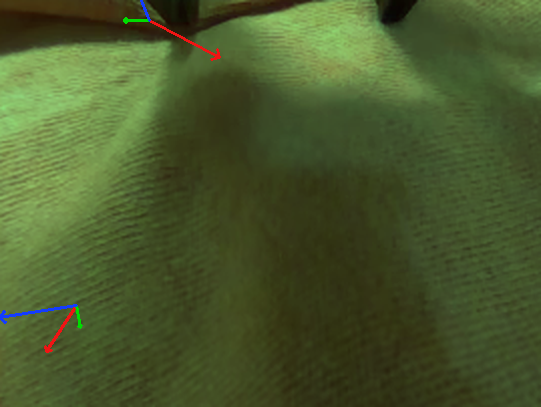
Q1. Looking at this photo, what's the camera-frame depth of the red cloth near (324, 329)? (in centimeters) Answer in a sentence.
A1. The depth is 6.9 cm.

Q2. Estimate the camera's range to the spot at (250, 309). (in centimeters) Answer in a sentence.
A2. It's 7.1 cm away.

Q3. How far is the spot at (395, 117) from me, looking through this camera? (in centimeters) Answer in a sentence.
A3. It's about 8.1 cm away.

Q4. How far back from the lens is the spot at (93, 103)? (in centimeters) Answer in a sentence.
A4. The depth is 8.9 cm.

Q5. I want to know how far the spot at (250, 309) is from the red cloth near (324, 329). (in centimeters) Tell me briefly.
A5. Estimated: 0.8 cm.

